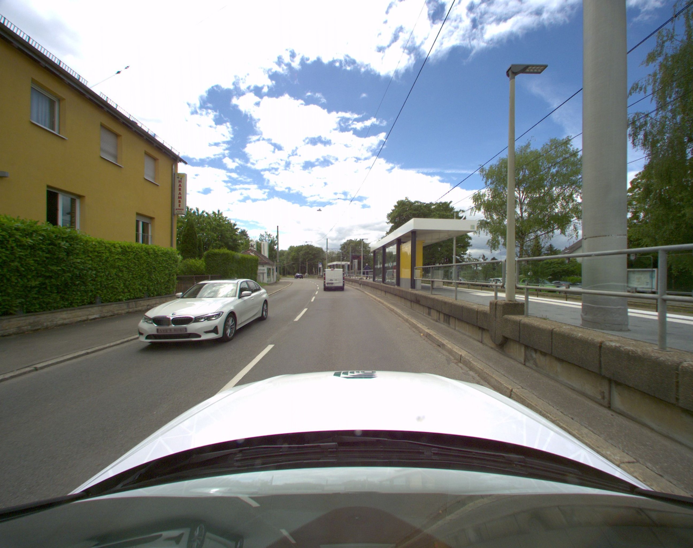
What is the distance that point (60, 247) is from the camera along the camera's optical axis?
22.5 ft

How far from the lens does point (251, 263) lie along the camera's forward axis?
74.1ft

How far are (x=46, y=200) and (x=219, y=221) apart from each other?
47.3 ft

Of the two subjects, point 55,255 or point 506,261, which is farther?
point 55,255

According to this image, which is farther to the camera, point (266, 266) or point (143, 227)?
point (266, 266)

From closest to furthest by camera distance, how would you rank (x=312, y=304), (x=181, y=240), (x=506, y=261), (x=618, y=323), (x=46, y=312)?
(x=618, y=323)
(x=506, y=261)
(x=46, y=312)
(x=312, y=304)
(x=181, y=240)

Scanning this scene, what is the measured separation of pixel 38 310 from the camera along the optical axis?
654 cm

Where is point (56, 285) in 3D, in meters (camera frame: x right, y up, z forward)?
(-7.81, -0.33, 6.87)

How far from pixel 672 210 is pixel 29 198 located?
25.0m

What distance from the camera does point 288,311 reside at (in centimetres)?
1086

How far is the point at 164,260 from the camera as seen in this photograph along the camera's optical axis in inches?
438

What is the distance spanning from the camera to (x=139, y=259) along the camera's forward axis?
9.68m

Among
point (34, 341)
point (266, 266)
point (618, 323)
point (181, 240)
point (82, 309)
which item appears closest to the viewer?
point (618, 323)

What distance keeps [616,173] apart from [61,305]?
11912 millimetres

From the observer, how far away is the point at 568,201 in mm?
22756

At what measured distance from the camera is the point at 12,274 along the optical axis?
5.91m

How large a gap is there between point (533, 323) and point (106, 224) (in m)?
15.4

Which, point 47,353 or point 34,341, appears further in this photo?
point 34,341

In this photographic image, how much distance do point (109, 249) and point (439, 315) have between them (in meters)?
10.6

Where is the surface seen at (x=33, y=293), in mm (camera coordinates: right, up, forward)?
(-7850, -508, 6405)

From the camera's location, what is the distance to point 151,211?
45.8 feet

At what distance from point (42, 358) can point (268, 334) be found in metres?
4.04

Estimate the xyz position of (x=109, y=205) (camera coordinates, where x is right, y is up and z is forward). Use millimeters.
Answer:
(-10644, 2887, 11421)
